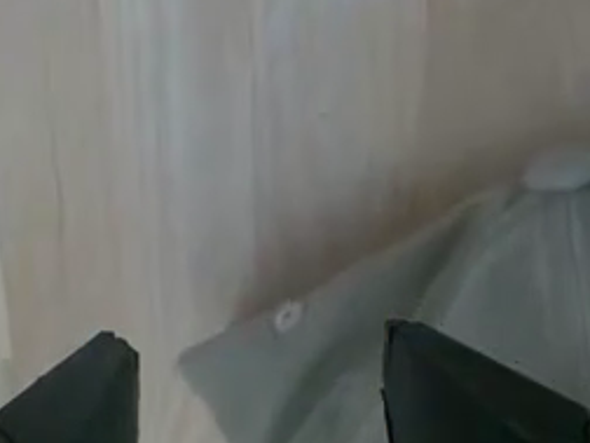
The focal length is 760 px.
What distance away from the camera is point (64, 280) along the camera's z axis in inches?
10.07

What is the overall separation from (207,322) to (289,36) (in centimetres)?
9.7

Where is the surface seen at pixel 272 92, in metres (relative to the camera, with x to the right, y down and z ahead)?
(-0.007, -0.037, 0.218)

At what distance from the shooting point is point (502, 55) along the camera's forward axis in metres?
0.20

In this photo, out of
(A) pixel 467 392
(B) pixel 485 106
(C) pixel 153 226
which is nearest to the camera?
(A) pixel 467 392

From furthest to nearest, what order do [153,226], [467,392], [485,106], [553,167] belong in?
[153,226] > [485,106] > [553,167] > [467,392]

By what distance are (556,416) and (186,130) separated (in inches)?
6.54

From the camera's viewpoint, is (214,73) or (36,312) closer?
(214,73)

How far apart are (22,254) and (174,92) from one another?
0.277ft

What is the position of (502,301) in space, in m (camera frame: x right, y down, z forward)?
(0.045, 0.018, 0.178)

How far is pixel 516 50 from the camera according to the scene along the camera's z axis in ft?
0.66

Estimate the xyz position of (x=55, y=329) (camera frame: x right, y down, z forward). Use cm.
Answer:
(-8.7, 3.9, 26.4)

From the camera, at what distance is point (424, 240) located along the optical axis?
192 mm

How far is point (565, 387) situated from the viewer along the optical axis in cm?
17.4

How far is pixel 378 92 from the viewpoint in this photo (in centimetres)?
21.2

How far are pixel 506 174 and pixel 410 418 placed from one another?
12.7 centimetres

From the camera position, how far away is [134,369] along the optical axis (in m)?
0.09

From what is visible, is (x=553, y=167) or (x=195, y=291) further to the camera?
(x=195, y=291)

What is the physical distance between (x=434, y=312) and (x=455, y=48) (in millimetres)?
70

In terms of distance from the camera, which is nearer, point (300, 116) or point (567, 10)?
point (567, 10)

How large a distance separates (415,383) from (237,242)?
14.6 centimetres

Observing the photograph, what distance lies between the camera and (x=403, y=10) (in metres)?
0.20

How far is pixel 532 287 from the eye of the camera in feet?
0.58
